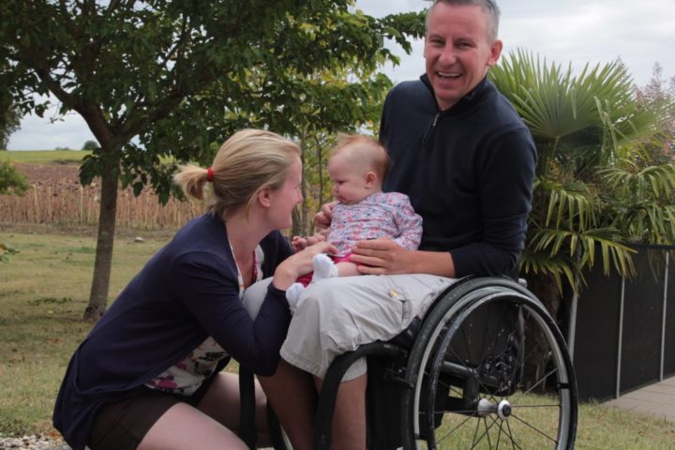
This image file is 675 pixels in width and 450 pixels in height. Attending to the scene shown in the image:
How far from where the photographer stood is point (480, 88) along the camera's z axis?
3.06 m

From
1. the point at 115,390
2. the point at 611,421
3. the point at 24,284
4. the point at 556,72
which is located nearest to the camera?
the point at 115,390

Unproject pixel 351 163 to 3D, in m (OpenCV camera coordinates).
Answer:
(0.05, -0.23, 3.12)

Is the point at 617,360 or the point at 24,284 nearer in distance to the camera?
the point at 617,360

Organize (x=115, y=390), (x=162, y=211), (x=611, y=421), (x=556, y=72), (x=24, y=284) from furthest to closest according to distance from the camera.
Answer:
(x=162, y=211), (x=24, y=284), (x=556, y=72), (x=611, y=421), (x=115, y=390)

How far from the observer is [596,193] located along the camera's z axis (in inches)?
305

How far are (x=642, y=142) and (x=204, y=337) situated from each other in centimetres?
629

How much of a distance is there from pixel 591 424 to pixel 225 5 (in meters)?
4.73

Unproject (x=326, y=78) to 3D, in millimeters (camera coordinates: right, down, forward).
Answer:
(-162, -2207, 12461)

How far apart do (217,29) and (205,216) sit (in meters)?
5.32

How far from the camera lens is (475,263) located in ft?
9.77

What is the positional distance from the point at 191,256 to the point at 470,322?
1016 millimetres

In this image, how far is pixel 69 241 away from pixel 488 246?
20.4 metres

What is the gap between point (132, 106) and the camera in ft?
25.4

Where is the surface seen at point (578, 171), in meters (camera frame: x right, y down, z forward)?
(2.37, -0.53, 8.14)

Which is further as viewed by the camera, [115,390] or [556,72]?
[556,72]

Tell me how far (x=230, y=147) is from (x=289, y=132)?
6.08 m

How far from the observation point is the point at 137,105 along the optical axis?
870 cm

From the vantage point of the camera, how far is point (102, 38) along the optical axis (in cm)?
795

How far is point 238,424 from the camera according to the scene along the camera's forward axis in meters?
3.32

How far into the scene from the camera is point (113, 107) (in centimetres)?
759

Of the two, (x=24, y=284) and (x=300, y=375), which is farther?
(x=24, y=284)

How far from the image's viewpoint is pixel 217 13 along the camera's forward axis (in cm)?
764
